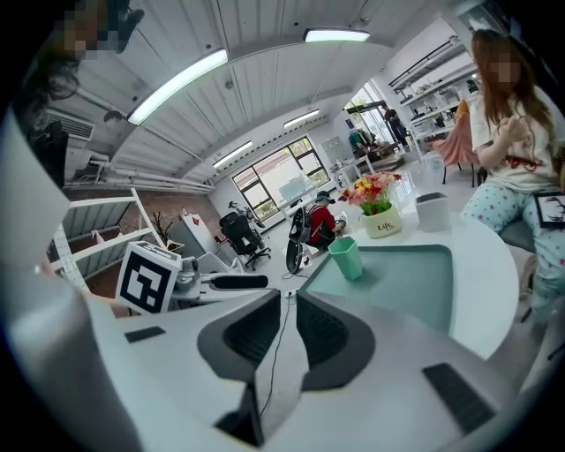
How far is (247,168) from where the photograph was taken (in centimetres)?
427.9

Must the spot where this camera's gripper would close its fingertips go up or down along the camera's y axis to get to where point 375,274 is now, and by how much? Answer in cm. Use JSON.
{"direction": "down", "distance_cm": 6.4}

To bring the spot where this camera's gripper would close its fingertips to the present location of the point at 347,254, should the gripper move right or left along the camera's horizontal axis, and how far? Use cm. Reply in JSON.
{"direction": "right", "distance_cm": 13.9}

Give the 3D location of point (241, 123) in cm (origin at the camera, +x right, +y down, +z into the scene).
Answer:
(-100.4, -228.4, 251.2)

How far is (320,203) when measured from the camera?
1708 millimetres

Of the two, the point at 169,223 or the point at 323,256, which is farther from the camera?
the point at 169,223

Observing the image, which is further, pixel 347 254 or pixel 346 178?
pixel 346 178

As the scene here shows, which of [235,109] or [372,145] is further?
[372,145]

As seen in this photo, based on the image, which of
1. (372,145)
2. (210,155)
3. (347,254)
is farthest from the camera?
(372,145)

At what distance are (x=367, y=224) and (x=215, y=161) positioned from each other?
13.457ft

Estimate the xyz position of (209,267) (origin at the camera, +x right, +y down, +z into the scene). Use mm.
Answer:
(-861, 495, 1350)

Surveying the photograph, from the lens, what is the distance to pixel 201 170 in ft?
10.811

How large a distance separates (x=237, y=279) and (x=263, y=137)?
14.858 ft

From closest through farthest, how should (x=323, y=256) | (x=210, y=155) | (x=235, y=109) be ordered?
(x=323, y=256)
(x=235, y=109)
(x=210, y=155)

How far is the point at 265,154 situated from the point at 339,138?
288.7 cm

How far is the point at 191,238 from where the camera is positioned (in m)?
1.877

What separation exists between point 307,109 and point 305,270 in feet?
14.287

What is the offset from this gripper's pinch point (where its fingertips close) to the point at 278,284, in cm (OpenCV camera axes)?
(-8.7, 72.3, 151.3)

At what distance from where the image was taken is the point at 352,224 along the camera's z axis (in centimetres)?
193.7

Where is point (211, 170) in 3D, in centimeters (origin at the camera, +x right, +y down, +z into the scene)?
(-231.6, -166.1, 367.9)

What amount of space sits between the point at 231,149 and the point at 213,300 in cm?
414.6

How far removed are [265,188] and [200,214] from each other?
2.229 metres

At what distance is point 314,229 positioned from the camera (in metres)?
1.651

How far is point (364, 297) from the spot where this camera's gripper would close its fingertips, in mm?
235

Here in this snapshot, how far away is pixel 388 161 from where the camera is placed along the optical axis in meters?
3.164

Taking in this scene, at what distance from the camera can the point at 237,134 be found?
2655 millimetres

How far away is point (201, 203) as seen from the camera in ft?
12.249
